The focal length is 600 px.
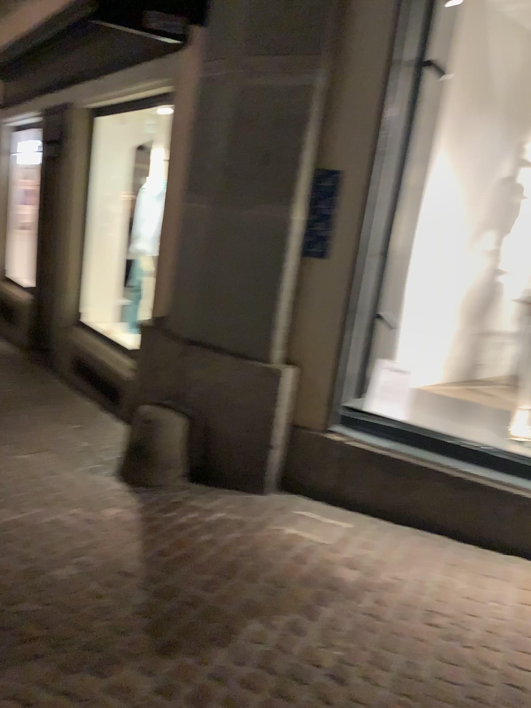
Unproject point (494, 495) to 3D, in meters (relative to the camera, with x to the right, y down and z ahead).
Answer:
(1.10, 0.68, 2.90)

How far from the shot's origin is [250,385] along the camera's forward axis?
3.35m

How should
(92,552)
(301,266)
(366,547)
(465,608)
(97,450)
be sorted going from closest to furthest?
(465,608), (92,552), (366,547), (301,266), (97,450)

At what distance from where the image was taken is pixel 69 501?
9.91 ft

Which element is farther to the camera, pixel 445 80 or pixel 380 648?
pixel 445 80

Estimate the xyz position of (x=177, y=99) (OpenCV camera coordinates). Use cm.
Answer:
(-50, -144, 337)

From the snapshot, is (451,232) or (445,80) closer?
(445,80)

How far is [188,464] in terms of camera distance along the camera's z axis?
3364mm

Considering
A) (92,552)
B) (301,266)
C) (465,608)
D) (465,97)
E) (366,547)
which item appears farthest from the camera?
(465,97)

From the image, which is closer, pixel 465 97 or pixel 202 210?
pixel 202 210

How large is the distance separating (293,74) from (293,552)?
234cm

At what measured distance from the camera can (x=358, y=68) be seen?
2.95 metres

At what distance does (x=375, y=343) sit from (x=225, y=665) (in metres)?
2.87

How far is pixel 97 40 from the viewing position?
342 centimetres

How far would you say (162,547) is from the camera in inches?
103

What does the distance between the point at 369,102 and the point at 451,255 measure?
1.87 m

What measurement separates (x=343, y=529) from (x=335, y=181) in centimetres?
174

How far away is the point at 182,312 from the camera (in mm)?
3431

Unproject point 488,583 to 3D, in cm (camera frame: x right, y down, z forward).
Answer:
(94, 97, 255)

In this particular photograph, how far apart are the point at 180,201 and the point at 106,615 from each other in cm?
213

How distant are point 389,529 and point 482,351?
204cm

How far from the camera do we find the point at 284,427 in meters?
3.30

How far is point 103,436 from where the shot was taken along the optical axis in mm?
3918
